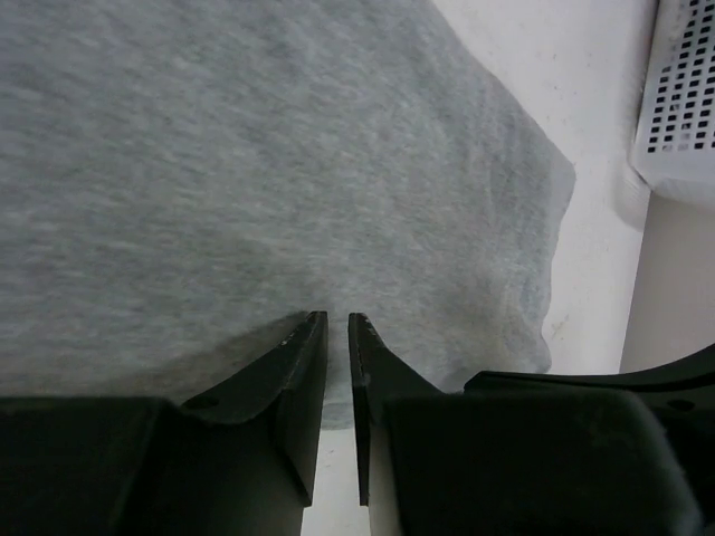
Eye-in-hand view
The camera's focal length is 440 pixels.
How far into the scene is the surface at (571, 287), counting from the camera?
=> 15.7 inches
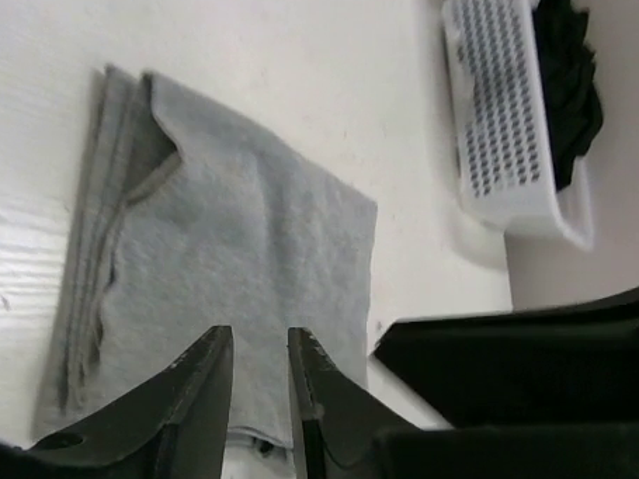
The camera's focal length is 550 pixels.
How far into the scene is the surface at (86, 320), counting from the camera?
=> 9.1 inches
